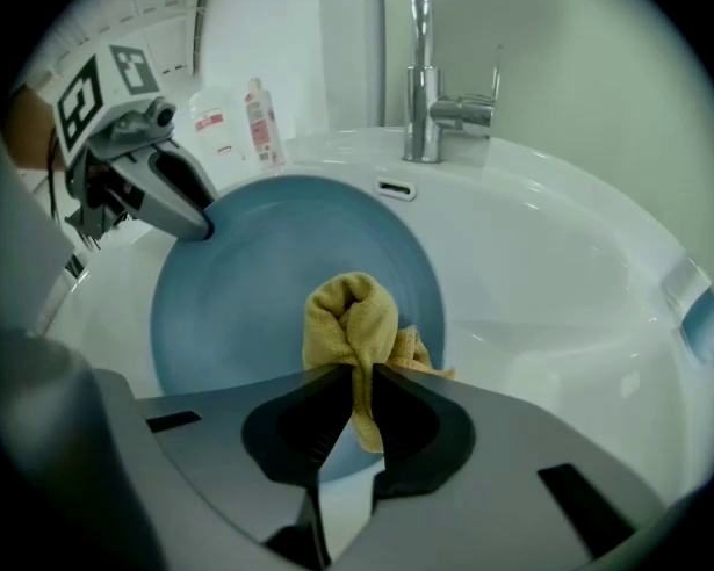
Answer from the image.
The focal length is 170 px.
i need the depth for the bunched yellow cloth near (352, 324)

Depth: 0.108 m.

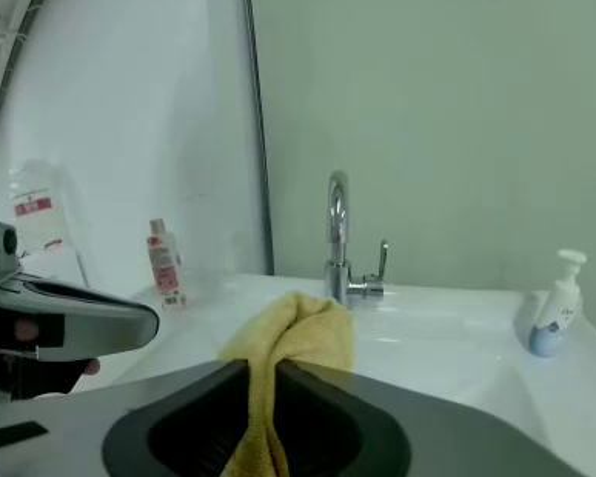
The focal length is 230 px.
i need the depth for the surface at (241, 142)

Depth: 0.578 m.

